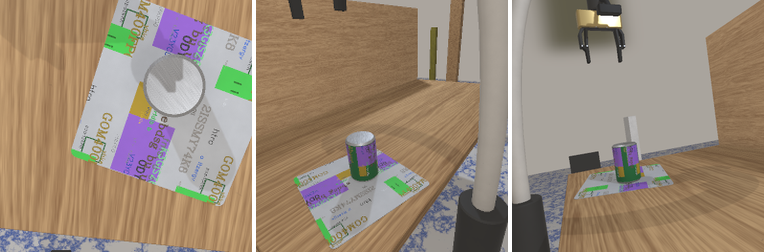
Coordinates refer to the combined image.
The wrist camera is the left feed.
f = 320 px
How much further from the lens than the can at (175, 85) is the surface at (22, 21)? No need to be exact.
About 13 centimeters.
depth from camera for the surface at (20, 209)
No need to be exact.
About 54 centimeters.
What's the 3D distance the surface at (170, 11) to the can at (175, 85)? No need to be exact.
About 15 centimeters.
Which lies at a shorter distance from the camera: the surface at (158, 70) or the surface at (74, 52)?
The surface at (158, 70).
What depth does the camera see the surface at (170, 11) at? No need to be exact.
About 46 centimeters.
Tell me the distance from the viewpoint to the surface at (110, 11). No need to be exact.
About 47 centimeters.
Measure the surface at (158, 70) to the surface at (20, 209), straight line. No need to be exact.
About 34 centimeters.
